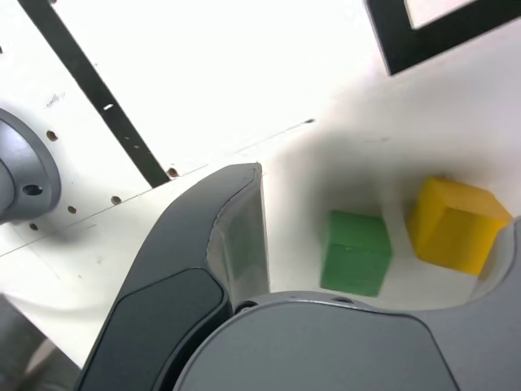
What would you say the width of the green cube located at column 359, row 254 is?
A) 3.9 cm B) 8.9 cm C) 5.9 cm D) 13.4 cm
A)
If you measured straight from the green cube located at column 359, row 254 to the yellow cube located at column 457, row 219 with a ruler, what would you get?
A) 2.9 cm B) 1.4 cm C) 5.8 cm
C)
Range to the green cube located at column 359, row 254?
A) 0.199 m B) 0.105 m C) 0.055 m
A)
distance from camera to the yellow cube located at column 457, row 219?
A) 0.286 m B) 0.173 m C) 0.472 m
B)
